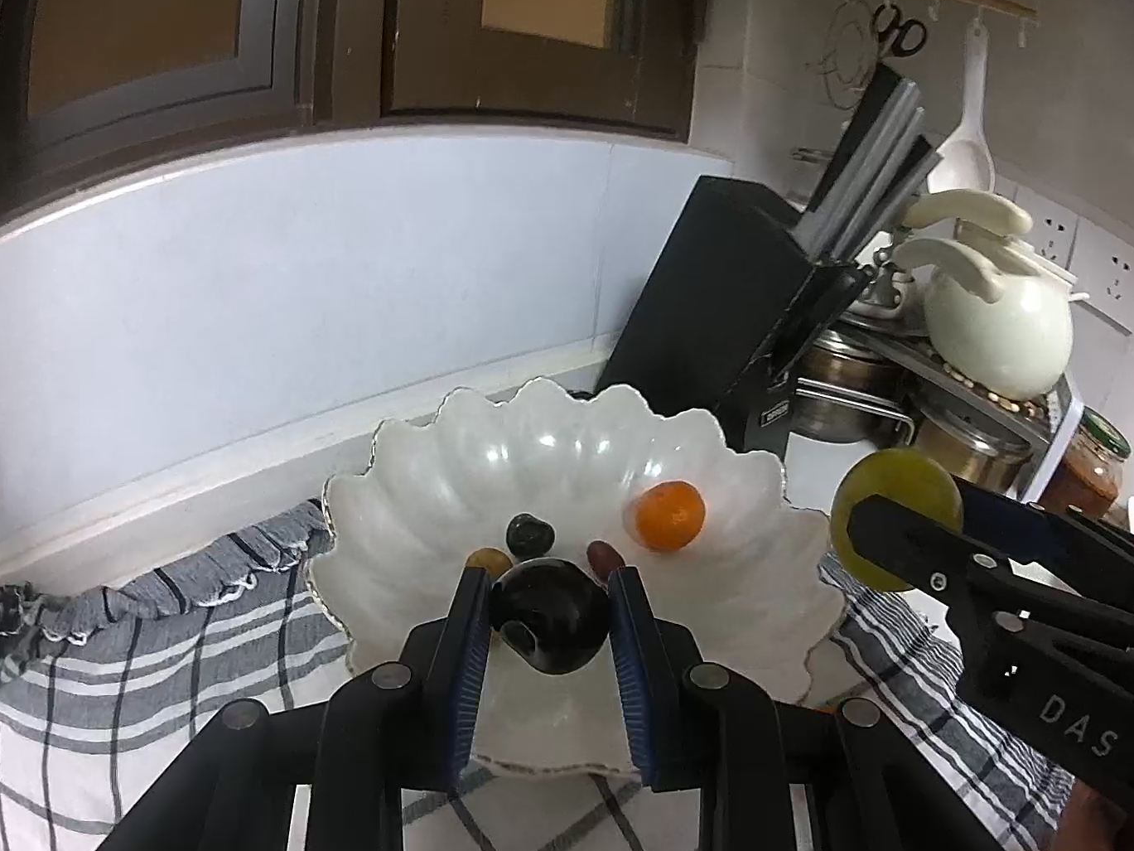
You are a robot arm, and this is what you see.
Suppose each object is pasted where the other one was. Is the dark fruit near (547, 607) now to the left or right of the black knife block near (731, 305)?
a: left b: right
b
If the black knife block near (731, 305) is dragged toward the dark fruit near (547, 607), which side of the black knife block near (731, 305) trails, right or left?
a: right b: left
a
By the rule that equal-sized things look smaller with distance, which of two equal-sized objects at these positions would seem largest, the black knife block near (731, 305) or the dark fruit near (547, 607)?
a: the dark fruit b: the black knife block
a
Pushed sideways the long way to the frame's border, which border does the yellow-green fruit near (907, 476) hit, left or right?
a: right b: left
b
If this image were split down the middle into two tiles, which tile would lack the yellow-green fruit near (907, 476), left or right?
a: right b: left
b
